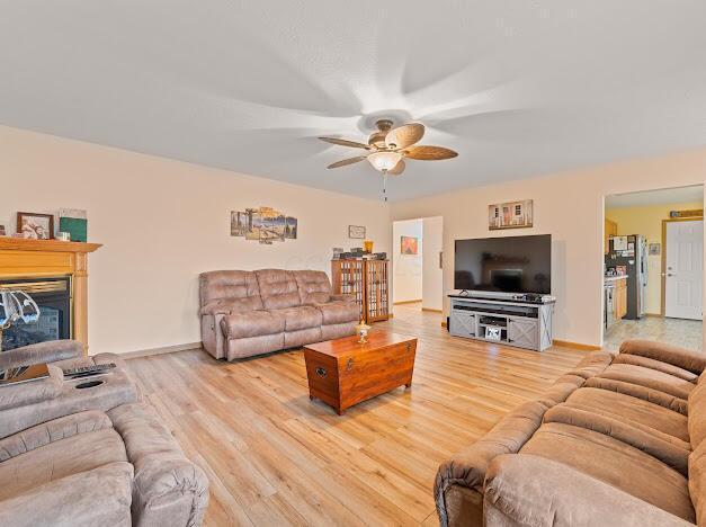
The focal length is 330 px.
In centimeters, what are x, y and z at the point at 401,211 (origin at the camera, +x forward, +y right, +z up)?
(701, 103, 111)

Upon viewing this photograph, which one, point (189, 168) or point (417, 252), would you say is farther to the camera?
point (417, 252)

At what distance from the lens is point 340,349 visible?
274cm

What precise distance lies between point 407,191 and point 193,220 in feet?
11.9

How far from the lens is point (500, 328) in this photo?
4758 millimetres

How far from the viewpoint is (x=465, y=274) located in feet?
17.8

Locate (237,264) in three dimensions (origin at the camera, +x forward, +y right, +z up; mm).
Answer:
(4957, -1743, -8)

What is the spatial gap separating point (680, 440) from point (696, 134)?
11.7 ft

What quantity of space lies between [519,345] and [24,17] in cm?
550

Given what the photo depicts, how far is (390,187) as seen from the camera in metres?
5.76

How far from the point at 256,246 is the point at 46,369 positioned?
12.1ft

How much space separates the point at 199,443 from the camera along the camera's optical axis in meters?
2.16

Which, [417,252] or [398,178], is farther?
[417,252]

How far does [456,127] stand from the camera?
3166mm

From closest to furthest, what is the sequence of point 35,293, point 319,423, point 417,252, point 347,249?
1. point 319,423
2. point 35,293
3. point 347,249
4. point 417,252

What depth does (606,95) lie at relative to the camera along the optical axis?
99.4 inches

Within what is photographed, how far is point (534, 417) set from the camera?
1.47 m

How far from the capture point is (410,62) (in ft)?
7.02

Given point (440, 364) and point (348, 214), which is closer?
point (440, 364)

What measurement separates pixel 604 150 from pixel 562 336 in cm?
251

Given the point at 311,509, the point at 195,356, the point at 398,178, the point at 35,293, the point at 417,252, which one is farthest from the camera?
the point at 417,252

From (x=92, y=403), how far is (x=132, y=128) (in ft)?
9.24

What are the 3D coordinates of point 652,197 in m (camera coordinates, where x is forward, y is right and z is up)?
(5.88, 5.34, 1.17)
